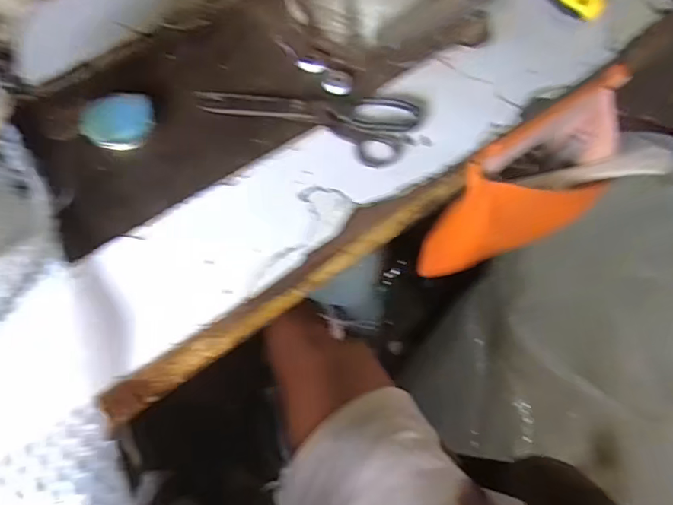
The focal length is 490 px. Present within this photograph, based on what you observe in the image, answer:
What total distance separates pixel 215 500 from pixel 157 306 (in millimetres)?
698

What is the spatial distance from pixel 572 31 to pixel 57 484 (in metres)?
0.55

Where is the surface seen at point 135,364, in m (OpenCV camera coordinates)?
(-0.132, 0.074, 0.323)

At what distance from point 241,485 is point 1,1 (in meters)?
0.86

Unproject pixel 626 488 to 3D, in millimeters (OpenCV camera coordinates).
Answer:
(482, 393, 817)

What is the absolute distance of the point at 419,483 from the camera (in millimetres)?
447

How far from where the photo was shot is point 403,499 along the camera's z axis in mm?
435

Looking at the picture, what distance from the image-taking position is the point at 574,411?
0.90 metres

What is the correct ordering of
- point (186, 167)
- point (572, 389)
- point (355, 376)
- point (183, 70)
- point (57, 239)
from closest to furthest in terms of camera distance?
point (57, 239) → point (186, 167) → point (183, 70) → point (355, 376) → point (572, 389)

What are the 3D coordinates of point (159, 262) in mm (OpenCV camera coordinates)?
(-130, 7, 360)

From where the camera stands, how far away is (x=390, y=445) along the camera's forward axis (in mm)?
464

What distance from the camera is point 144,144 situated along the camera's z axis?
1.336ft

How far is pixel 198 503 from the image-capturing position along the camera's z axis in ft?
2.93

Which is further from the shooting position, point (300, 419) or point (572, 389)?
point (572, 389)

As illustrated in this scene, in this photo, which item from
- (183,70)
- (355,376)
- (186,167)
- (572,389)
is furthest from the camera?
(572,389)

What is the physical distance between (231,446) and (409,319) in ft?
1.43

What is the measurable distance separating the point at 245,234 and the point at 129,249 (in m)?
0.09

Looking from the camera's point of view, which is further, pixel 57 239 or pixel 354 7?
pixel 354 7

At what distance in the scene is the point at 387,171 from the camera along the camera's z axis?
39.8 cm

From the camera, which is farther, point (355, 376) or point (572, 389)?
point (572, 389)

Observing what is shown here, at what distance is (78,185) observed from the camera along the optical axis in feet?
1.28

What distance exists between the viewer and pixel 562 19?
1.557ft

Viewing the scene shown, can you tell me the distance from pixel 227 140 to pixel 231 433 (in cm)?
67.5
